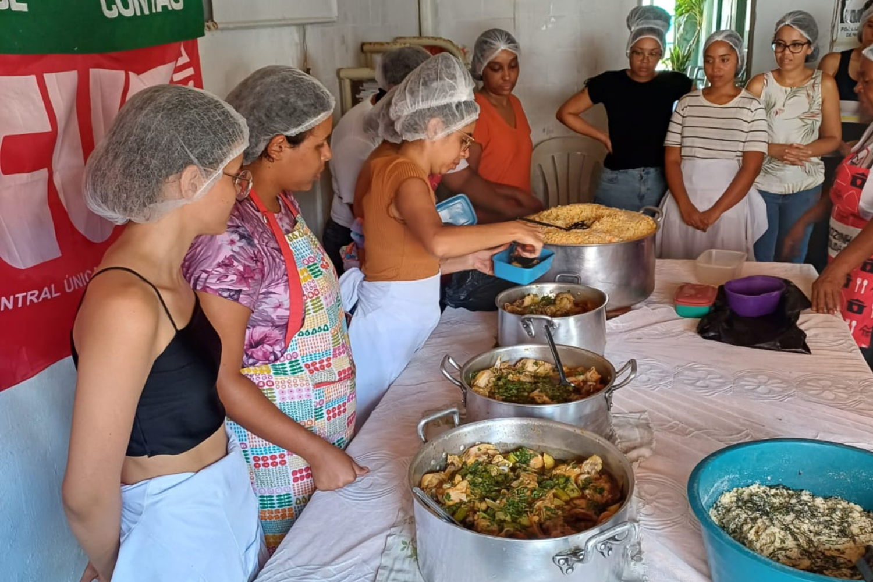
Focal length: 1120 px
Any idea how far the purple plastic bowl at pixel (754, 295) is from the metal ladle at pixel (557, 358)? Tell me briefly.
Around 0.89 meters, point to point.
Who is nearer to the camera, the black plastic bag at pixel (761, 326) or the spot at pixel (565, 390)? Answer in a sentence.
I'd say the spot at pixel (565, 390).
I want to know how far the large stainless steel pot at pixel (564, 412) is from the camera. Tell me briefly.
2.25 meters from the camera.
What is the direct line distance between the black serving spoon at pixel (563, 228) and the large stainless steel pot at pixel (564, 412)? Tell me briefly.
About 1.17 meters apart.
What is the distance between the camera and the black serving spoon? Answer in a sentence.
It's about 3.33 meters away.
What distance separates the metal ladle at pixel (557, 358) from the camera? Tell me briefly.
Around 2.49 meters.
What distance separates the black plastic bag at pixel (761, 326) from the spot at pixel (803, 422)? Tell me briefly.
Roughly 0.51 meters in a straight line.
